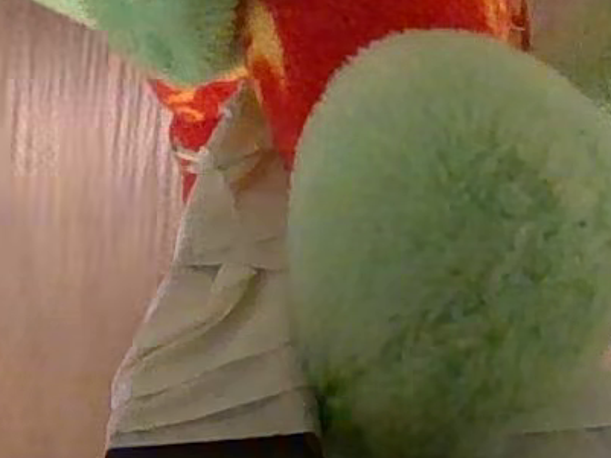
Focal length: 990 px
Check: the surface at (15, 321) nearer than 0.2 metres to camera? No.
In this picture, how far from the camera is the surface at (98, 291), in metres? Approx. 0.552 metres.
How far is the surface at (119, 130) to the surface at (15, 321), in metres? Approx. 0.135 metres.
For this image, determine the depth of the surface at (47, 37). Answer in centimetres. Approx. 45.2 centimetres.
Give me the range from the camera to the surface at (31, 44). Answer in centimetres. Approx. 45.2 centimetres.
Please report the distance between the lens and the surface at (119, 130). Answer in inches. Approx. 19.5 inches.
